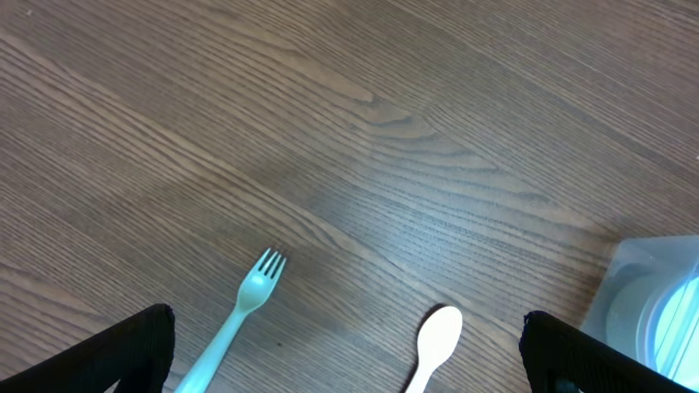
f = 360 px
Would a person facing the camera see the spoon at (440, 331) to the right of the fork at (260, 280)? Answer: no
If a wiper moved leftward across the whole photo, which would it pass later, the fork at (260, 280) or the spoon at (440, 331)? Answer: the fork
